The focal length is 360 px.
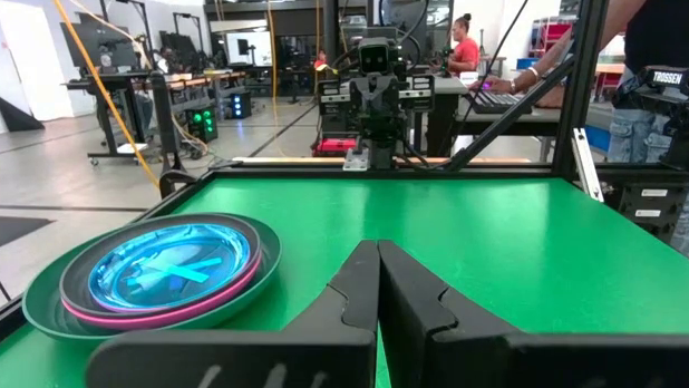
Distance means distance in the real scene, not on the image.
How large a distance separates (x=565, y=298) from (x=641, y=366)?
16.04 inches

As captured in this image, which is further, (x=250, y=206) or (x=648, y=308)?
(x=250, y=206)

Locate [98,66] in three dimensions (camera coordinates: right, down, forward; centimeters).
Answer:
(-237.5, -123.3, 345.9)

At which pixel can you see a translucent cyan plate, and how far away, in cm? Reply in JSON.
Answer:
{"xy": [162, 264], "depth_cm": 39.5}

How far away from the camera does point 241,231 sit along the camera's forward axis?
0.436m

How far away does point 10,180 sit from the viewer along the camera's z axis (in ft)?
11.047

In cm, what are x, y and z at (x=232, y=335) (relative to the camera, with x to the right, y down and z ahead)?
(-1.1, 1.4, 3.5)

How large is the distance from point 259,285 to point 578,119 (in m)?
0.698

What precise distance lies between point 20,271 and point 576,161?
2596 millimetres

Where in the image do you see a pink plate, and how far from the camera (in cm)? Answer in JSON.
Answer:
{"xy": [174, 317], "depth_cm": 31.1}

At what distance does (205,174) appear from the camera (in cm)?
78.4

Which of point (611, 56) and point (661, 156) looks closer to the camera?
point (661, 156)

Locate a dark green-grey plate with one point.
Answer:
(41, 314)

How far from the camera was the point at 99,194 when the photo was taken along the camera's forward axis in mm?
2988

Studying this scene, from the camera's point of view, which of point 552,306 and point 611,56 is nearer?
point 552,306

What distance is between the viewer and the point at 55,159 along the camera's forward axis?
3990mm

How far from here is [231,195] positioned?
707 mm

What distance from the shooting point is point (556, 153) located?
75.7cm

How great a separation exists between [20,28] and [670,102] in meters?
6.528

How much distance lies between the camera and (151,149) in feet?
12.617
